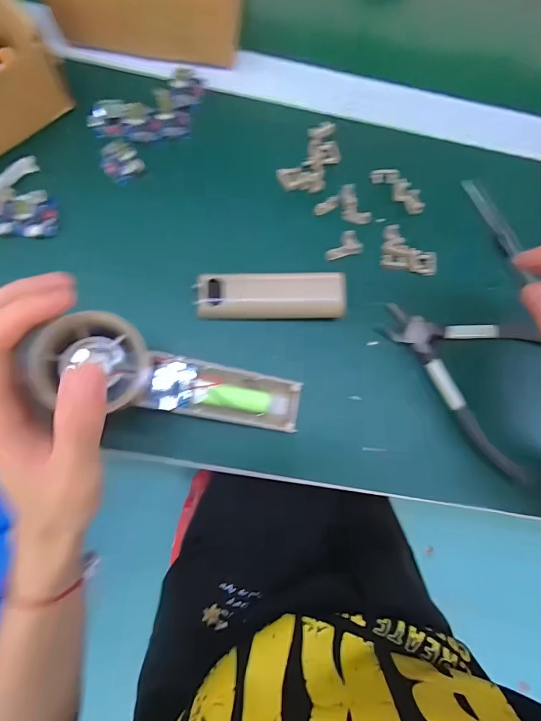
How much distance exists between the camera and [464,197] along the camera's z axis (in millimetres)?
303

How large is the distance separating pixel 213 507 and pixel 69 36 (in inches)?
16.65

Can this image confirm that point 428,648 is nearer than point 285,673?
No

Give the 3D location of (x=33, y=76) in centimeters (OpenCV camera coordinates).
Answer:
(-16.8, -20.1, 25.9)

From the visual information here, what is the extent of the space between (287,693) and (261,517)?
0.455ft

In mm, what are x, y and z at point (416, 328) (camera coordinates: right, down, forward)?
(110, -24, 274)

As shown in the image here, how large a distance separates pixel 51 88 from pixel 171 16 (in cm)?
10.8

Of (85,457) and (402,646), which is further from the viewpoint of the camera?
(402,646)

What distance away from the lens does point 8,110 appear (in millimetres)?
261

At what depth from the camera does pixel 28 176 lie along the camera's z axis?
0.279 metres

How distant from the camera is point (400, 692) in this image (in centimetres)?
25.8

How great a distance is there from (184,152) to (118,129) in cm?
5.3

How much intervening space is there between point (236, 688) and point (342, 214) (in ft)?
1.180

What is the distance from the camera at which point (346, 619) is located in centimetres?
32.3

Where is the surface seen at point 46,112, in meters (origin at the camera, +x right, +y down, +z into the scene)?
(-0.170, -0.189, 0.278)

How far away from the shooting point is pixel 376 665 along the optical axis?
0.962 feet

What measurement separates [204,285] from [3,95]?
0.189 metres

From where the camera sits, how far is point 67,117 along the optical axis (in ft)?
0.937

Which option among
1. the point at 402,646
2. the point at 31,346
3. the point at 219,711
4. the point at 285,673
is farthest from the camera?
the point at 402,646

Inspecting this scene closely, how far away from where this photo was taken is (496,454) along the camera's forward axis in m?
0.264

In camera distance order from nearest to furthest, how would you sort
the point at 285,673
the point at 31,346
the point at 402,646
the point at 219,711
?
the point at 31,346, the point at 219,711, the point at 285,673, the point at 402,646

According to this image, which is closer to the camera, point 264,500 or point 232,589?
point 232,589

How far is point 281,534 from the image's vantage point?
0.375 metres
